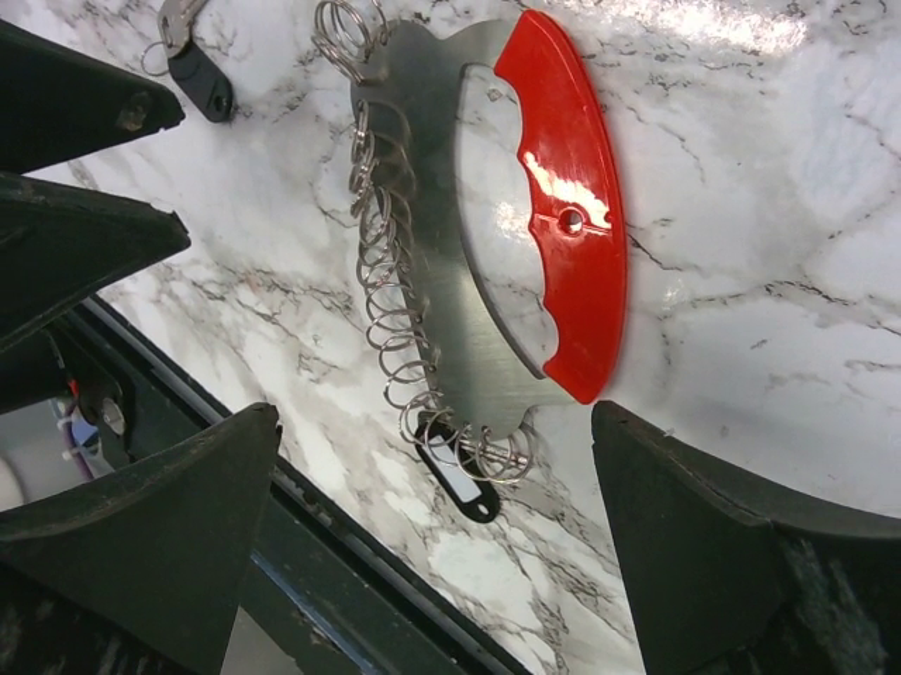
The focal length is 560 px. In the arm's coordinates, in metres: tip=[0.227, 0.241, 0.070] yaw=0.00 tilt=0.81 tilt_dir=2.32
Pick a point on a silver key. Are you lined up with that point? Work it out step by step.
Silver key: at (179, 38)
Where the gripper would land if lowered straight down: (532, 354)
Offset right in the image: about -0.178 m
Offset up in the image: about 0.121 m
Image right, in the arm's axes = (cos(yaw), sin(yaw)) = (cos(0.00), sin(0.00)) = (1.000, 0.000)
Image up, in the arm's axes = (-sin(yaw), cos(yaw)) = (0.000, 1.000)
Move = offset right * image right + offset up * image up = -0.178 * (1.000, 0.000) + 0.121 * (0.000, 1.000) = (-0.178, 0.121) m
Goal = tip + move = (0.227, 0.241) + (-0.178, 0.121) = (0.049, 0.362) m
Distance to move = sqrt((-0.178)^2 + 0.121^2) = 0.215 m
Lined up (within 0.02 m)? 0.215 >= 0.02, so no
